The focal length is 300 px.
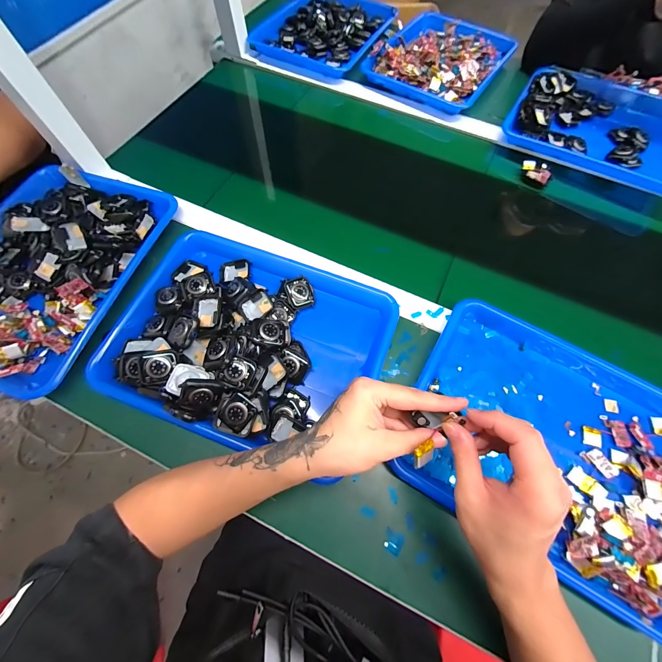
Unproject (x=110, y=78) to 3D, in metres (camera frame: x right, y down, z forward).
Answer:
(-0.733, -0.841, 0.987)

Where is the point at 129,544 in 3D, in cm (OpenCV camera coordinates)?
(-17.9, 19.0, 26.4)

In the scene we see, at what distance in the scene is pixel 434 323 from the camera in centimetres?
41.5

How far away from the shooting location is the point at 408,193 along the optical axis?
103.8 cm

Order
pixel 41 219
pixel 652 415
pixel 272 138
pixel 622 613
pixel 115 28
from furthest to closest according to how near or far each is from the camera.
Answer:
pixel 272 138 → pixel 115 28 → pixel 41 219 → pixel 652 415 → pixel 622 613

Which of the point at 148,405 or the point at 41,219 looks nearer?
the point at 148,405

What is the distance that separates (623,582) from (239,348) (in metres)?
0.464

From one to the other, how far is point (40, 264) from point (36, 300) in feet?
0.164

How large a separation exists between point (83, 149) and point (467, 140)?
27.21 inches

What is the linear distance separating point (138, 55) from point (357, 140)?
0.829 meters

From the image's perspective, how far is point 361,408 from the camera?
24.5 cm

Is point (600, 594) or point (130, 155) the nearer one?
point (600, 594)

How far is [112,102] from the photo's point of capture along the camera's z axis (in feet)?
3.354

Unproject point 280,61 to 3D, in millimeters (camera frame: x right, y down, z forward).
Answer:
(-110, -582, 642)

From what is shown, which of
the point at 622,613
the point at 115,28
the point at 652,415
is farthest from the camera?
the point at 115,28

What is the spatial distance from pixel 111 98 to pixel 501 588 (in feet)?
5.046

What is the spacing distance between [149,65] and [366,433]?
1.521 m

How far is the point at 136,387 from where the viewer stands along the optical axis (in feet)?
1.107

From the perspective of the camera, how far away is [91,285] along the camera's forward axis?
39.5cm

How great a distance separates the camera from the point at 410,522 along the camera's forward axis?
1.081 ft

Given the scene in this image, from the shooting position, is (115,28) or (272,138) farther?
(272,138)

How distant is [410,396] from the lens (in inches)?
9.73

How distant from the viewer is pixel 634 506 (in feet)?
1.079
